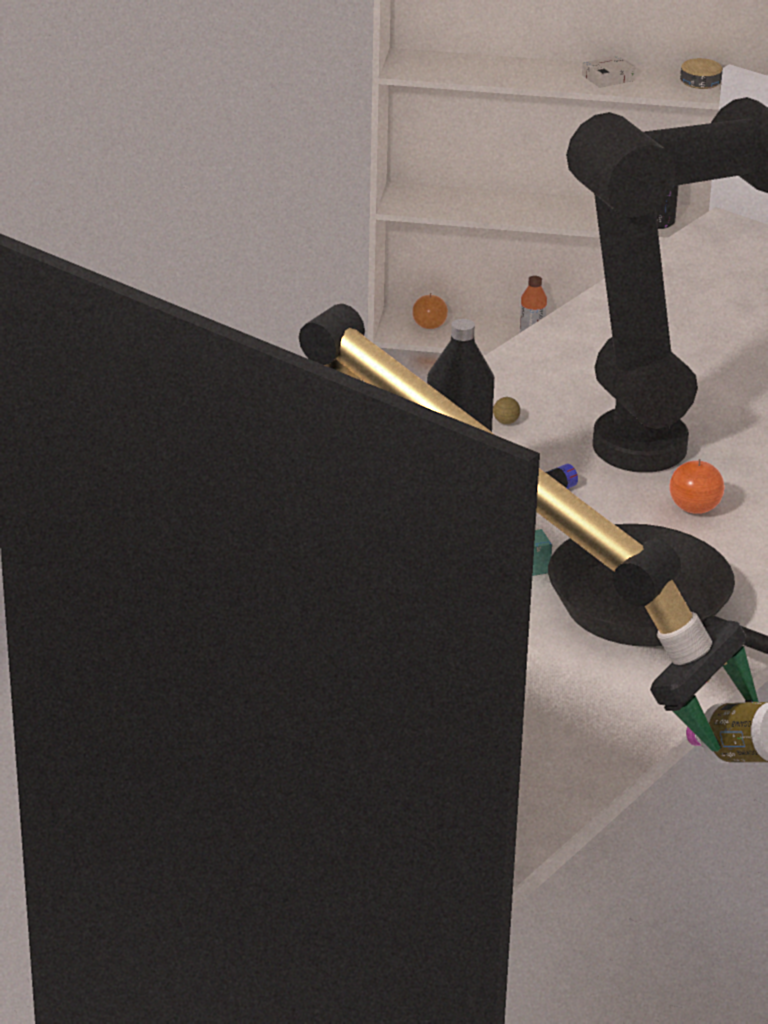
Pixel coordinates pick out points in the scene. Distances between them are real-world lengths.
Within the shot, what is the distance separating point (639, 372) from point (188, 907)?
3.159 ft

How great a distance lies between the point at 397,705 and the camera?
109.89 inches

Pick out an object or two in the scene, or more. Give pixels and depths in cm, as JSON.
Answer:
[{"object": "ball", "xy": [506, 410], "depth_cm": 368.1}]

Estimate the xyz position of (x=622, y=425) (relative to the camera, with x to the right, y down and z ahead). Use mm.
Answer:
(334, -121, 3608)

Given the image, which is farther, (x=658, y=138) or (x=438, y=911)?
(x=658, y=138)

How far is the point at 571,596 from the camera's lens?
333.8 cm

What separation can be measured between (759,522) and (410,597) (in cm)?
93.6

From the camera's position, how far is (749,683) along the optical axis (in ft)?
9.748

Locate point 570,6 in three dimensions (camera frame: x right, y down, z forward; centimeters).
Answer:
(38.5, -104.2, 531.5)

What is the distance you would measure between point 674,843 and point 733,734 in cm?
135.3

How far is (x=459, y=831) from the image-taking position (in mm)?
2816

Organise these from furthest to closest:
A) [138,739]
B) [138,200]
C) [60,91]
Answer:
[60,91] > [138,200] > [138,739]

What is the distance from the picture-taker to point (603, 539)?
2906mm

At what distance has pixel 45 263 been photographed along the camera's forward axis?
2844 mm

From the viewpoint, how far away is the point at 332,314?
3046 mm

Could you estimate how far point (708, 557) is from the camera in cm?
336.7

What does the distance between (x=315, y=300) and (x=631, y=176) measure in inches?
98.98
